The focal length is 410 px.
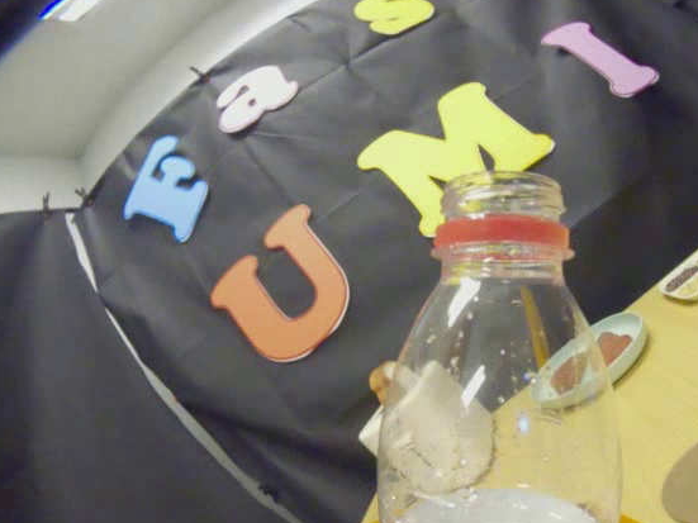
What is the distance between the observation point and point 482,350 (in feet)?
0.257

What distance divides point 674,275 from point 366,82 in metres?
0.817

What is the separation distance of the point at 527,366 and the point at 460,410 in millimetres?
17

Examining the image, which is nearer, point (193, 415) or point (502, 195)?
point (502, 195)

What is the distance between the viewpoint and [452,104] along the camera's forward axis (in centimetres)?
84.3

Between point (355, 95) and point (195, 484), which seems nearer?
point (195, 484)

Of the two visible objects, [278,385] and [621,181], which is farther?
[278,385]

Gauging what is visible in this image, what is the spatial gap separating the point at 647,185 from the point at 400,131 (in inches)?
20.85

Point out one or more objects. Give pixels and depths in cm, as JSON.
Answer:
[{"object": "uncapped bottle", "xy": [499, 438], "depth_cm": 6.9}]

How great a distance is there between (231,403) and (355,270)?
0.445 meters

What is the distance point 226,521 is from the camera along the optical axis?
0.703 m

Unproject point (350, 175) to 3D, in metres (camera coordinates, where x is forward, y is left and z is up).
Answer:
(0.889, 0.007, 0.213)

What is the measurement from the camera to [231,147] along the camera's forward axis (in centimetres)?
101.8

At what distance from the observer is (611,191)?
0.688 m

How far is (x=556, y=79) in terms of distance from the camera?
0.768 meters

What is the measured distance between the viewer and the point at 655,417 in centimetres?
26.1

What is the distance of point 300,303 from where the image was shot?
2.858 ft

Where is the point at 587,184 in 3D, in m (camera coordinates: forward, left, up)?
(0.708, -0.442, 0.196)
